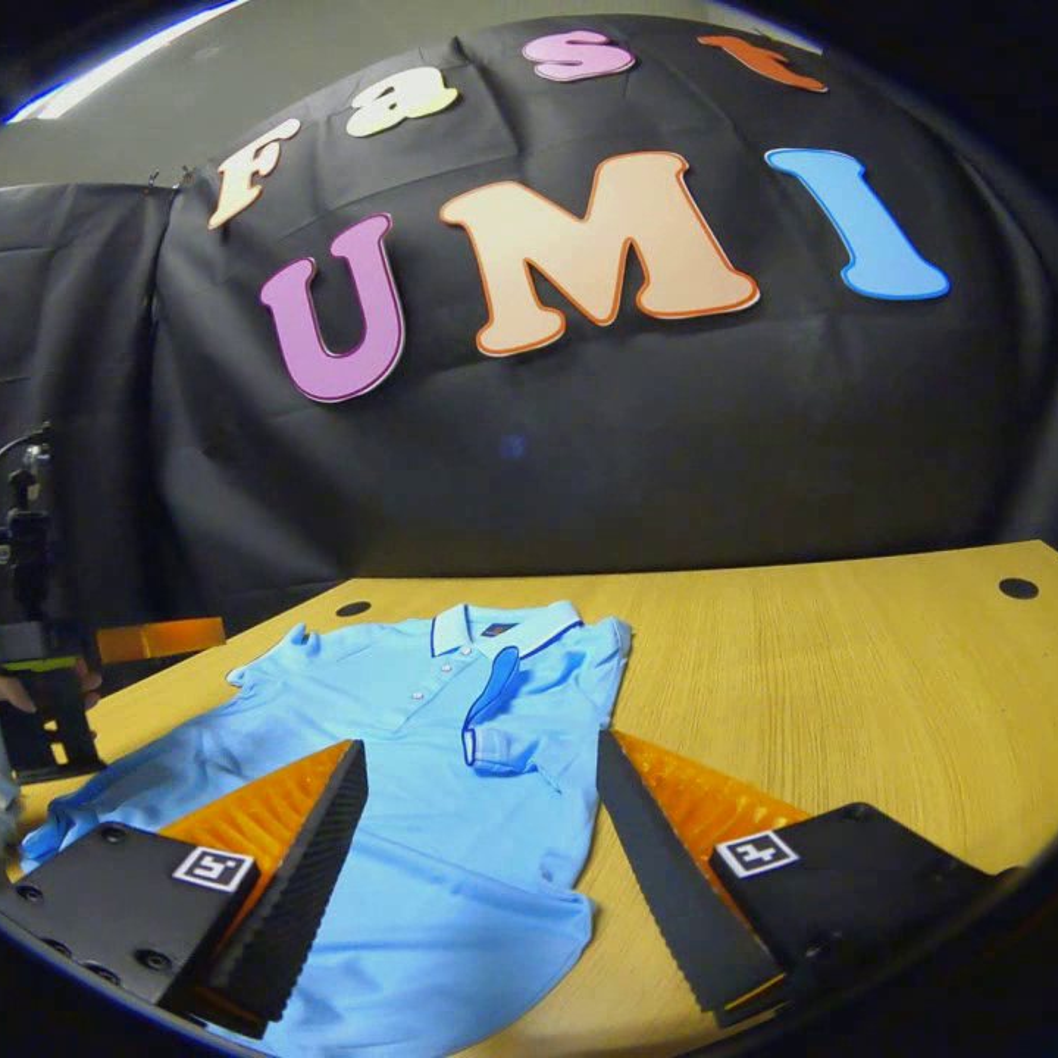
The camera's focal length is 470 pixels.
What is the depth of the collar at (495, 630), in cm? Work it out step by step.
Physical size ~ 15.2 cm
Endpoints: (432, 632), (570, 628)
Size in pixels = sqrt((570 - 432)**2 + (632 - 628)**2) = 138 px
Distance = focal length * physical size / size in pixels = 470 * 15.2 / 138 = 51.8 cm
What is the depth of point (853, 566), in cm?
44.1
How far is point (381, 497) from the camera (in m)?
0.733
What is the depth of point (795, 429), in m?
0.453
